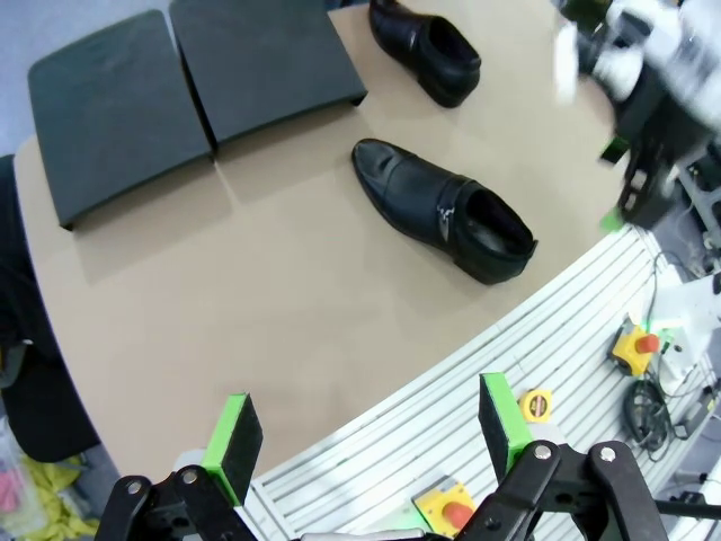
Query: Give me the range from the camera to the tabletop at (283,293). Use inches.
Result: 19.5
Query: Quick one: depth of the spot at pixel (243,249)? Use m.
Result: 0.499
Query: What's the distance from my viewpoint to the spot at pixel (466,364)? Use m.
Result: 0.668
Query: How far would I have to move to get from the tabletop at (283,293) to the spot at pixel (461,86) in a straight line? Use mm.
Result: 404
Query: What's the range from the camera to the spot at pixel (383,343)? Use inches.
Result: 19.9
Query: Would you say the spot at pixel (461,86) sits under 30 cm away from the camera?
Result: no
